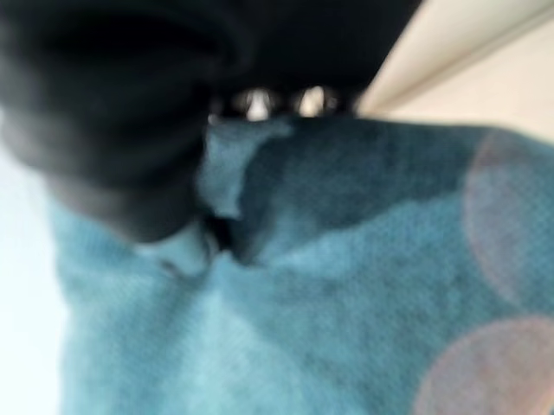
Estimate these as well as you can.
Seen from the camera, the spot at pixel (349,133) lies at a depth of 8.1 centimetres.
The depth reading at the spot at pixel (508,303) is 7.0 centimetres.
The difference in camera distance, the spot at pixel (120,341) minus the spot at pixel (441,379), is 2.2 centimetres.
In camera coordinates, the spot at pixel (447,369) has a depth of 7.3 centimetres.
